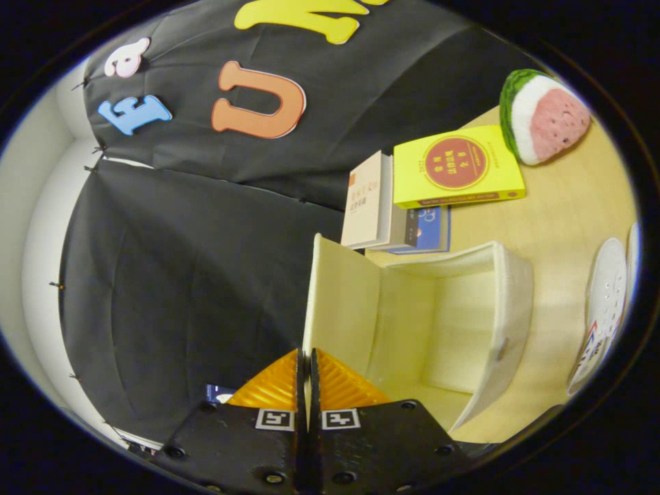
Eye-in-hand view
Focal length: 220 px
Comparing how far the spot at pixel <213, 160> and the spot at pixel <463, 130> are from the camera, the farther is the spot at pixel <213, 160>.
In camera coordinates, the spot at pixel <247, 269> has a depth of 83.5cm.
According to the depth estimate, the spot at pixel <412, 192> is 40.8cm from the camera.
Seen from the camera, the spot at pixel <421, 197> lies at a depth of 39.3cm.
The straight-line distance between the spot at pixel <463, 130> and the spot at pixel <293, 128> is 48.8cm.
